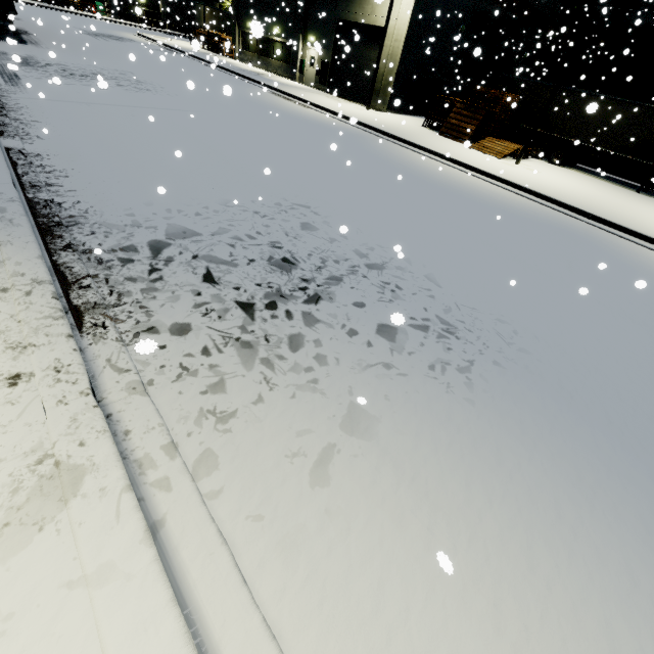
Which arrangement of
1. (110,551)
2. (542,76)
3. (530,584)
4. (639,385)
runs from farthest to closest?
(542,76)
(639,385)
(530,584)
(110,551)

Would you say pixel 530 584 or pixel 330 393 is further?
pixel 330 393

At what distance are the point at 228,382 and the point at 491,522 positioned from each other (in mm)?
2860

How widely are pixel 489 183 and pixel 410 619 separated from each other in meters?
15.2

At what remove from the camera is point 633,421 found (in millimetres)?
4309

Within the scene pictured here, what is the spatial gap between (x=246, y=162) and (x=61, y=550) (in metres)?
9.73

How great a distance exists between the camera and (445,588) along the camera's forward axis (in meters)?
2.51

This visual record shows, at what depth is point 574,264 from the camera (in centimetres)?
834

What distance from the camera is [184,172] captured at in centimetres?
804

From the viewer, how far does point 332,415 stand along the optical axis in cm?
349

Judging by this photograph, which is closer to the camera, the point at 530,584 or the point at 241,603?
the point at 241,603

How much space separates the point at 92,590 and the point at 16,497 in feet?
2.83

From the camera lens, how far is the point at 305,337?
4.33 m

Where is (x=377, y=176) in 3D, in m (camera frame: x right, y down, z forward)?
(1.72, -5.14, 11.14)

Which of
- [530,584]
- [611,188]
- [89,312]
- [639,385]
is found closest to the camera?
[530,584]

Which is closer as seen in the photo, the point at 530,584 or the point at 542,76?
the point at 530,584

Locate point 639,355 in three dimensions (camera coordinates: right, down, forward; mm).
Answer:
(5344, 481, 5598)

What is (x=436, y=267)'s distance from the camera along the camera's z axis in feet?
21.9

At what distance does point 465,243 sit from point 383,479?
665 centimetres

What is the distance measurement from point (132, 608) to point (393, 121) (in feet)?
80.7

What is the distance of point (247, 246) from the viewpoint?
19.2 ft

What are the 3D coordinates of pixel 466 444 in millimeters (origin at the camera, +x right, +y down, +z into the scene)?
(1512, 1268, 3545)

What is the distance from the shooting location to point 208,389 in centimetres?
345
